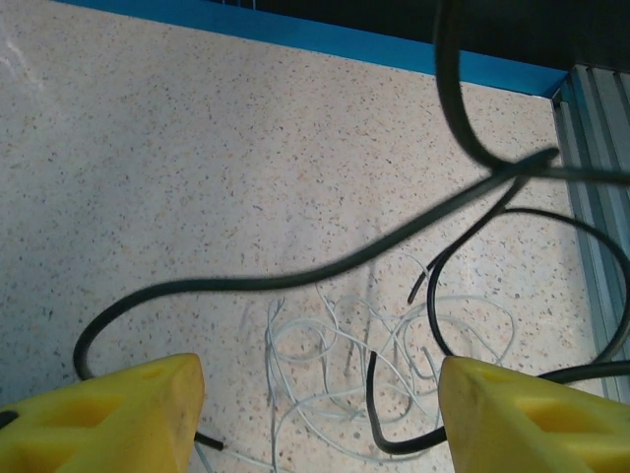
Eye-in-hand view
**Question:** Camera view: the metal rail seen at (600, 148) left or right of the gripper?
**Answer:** Right

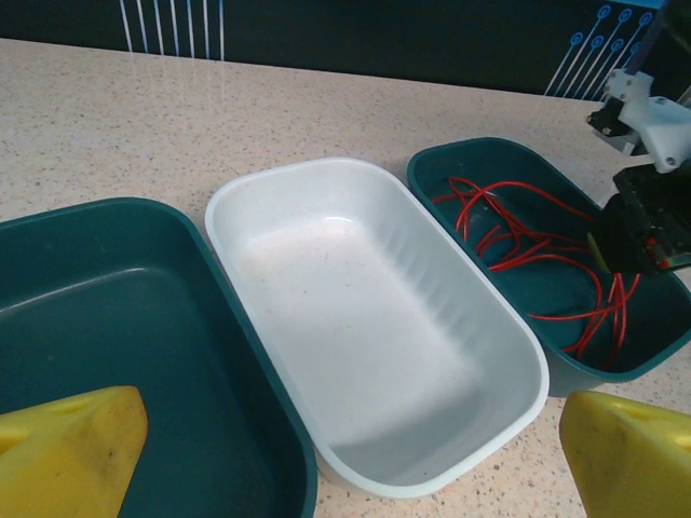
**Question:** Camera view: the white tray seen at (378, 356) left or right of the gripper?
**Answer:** Right

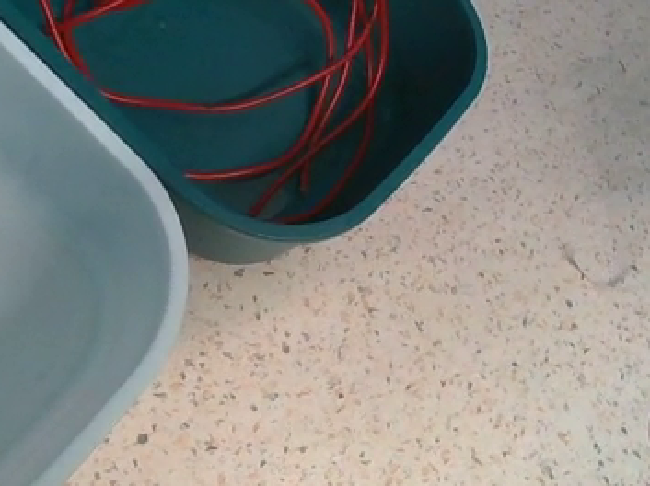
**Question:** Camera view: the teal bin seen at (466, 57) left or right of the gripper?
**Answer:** Right

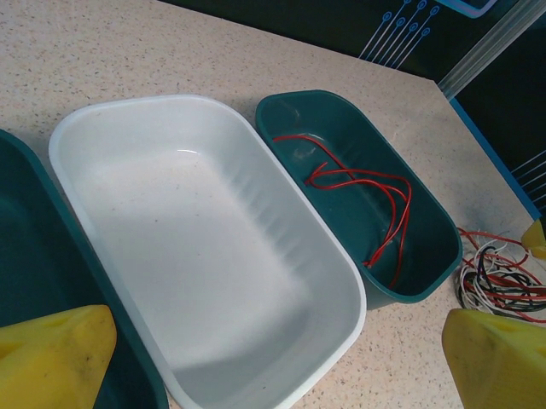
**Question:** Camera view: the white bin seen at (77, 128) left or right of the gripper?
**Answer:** Left

